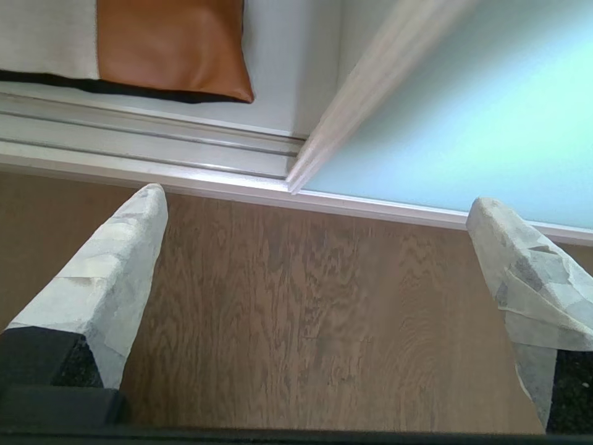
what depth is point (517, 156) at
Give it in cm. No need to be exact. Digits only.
40
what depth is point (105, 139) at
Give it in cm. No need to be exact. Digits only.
58
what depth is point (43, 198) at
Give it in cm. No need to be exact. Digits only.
61
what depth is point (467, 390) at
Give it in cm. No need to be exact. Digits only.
72
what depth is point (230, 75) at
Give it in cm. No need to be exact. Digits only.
53
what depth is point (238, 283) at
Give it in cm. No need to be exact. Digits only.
65
